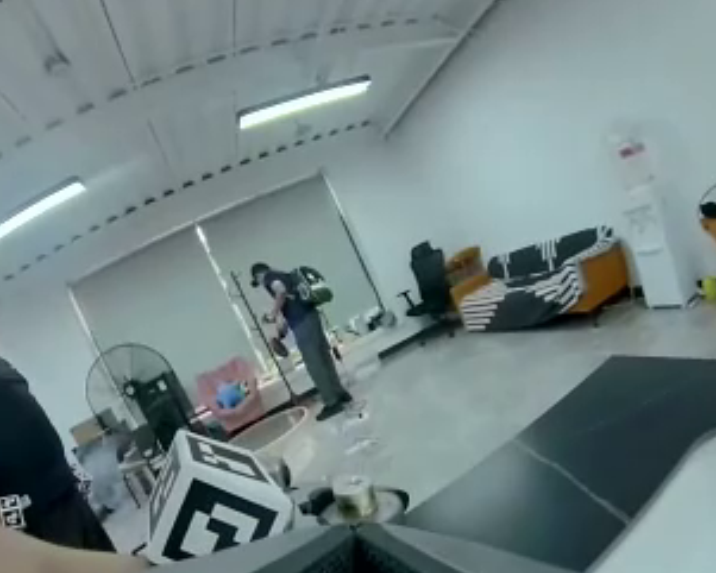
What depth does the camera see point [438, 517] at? 12.1 in
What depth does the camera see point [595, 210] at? 109.2 in
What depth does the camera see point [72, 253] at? 147.0 in
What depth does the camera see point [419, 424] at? 90.5 in
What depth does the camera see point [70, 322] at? 143.7 in
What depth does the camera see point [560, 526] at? 9.2 in
